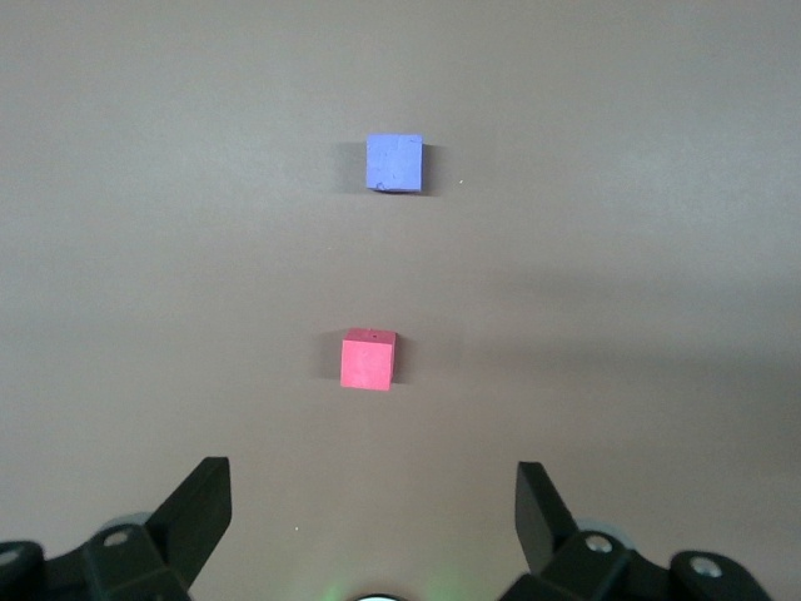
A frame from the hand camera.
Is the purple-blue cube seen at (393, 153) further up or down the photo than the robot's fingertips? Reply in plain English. In the photo, the purple-blue cube seen at (393, 153) appears further up.
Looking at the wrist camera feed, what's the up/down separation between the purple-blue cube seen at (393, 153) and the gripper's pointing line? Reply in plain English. To line the gripper up with the purple-blue cube seen at (393, 153) in its own frame, it must move 19.8 cm up.
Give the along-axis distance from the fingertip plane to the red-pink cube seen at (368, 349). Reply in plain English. The red-pink cube seen at (368, 349) lies ahead of the gripper tips, along the gripper axis, by 41.6 cm.
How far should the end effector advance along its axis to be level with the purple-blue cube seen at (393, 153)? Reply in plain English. In the gripper's forward direction, the gap from the tips to the purple-blue cube seen at (393, 153) measures 39.2 cm.
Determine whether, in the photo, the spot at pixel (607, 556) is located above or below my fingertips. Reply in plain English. The spot at pixel (607, 556) appears below the fingertips in the photo.
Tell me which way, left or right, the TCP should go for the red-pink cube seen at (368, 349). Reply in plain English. Relative to the end effector, the red-pink cube seen at (368, 349) falls on the left.
